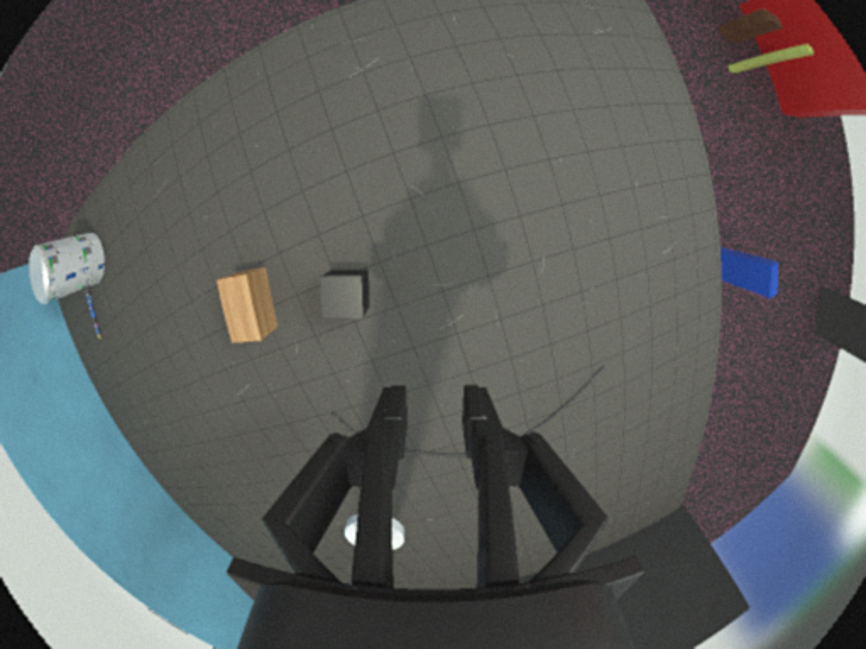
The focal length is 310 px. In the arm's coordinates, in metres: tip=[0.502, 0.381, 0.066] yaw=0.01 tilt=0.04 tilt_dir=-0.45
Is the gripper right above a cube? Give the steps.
Cube: pixel (345, 293)
Going straight down, the gripper lands at: (429, 310)
Gap right in the image ≈ -0.069 m
Gap up in the image ≈ 0.027 m
Image right, in the arm's axes = (cos(yaw), sin(yaw)) = (cos(0.01), sin(0.01)) = (1.000, 0.010)
Image up, in the arm's axes = (-sin(yaw), cos(yaw)) = (-0.010, 1.000)
Move = gap right × image right + gap up × image up = -0.069 × (1.000, 0.010) + 0.027 × (-0.010, 1.000) = (-0.069, 0.026) m
Goal = tip + move = (0.502, 0.381) + (-0.069, 0.026) = (0.433, 0.407) m
Distance to move = √((-0.069)² + 0.026²) = 0.074 m
Lined up (within 0.02 m)? 0.074 ≥ 0.02, so no
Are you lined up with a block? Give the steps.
Block: pixel (247, 305)
Going straight down, the gripper lands at: (429, 310)
Gap right in the image ≈ -0.164 m
Gap up in the image ≈ 0.020 m
Image right, in the arm's axes = (cos(yaw), sin(yaw)) = (cos(0.01), sin(0.01)) = (1.000, 0.010)
Image up, in the arm's axes = (-sin(yaw), cos(yaw)) = (-0.010, 1.000)
Move = gap right × image right + gap up × image up = -0.164 × (1.000, 0.010) + 0.020 × (-0.010, 1.000) = (-0.164, 0.018) m
Goal = tip + move = (0.502, 0.381) + (-0.164, 0.018) = (0.338, 0.399) m
Distance to move = √((-0.164)² + 0.018²) = 0.165 m
Lined up (within 0.02 m)? 0.165 ≥ 0.02, so no
